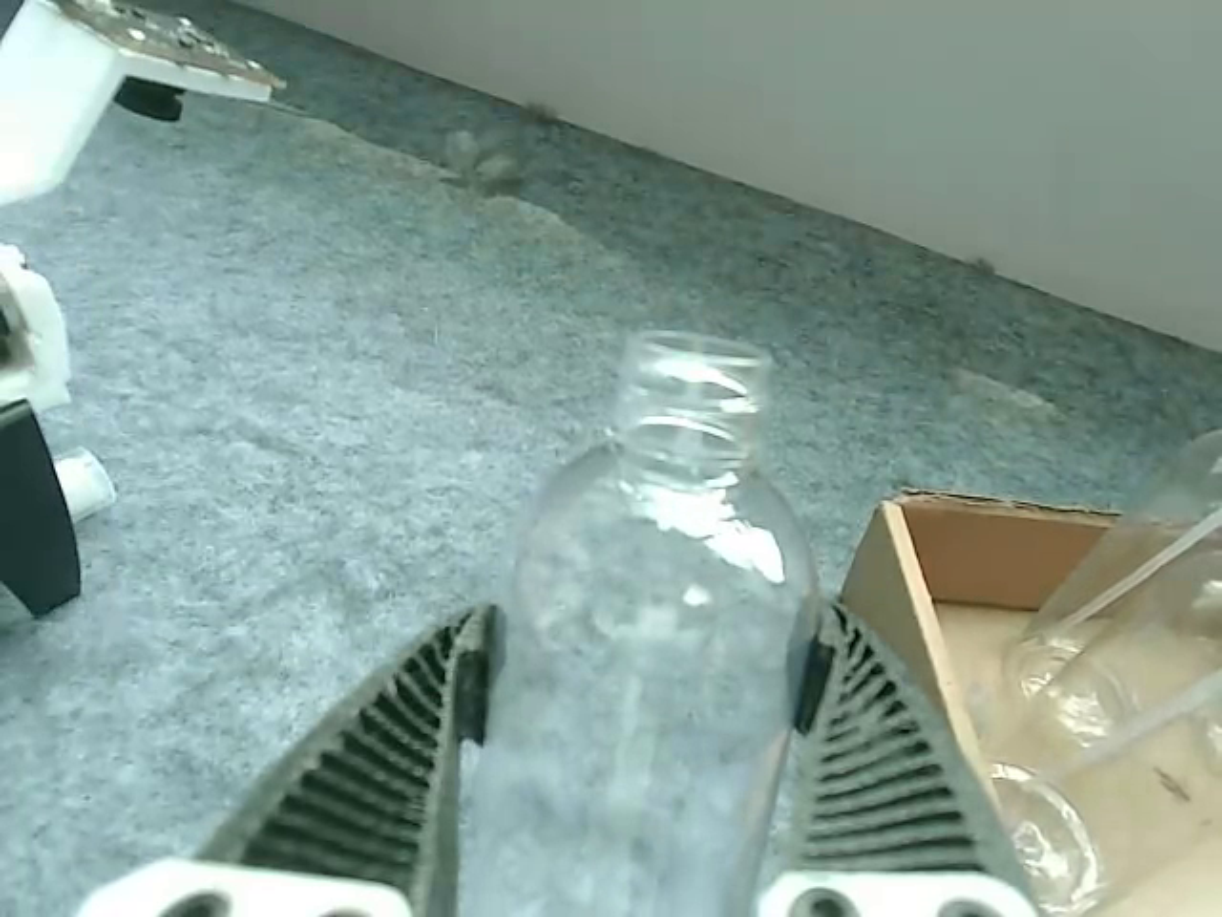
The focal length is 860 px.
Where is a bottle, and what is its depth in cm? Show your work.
Location: (659, 621)
Edge pixels: (507, 611), (803, 666)
Size in pixels = √((803 - 507)² + (666 - 611)²) = 301 px
Actual size ≈ 4.1 cm
Depth = focal length × actual size / size in pixels = 860 × 4.1 / 301 = 11.7 cm
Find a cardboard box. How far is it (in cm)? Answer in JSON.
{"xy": [951, 572], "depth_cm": 25.5}
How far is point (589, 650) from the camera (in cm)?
11.3
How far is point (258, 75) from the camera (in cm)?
19.9
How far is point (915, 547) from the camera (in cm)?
24.7
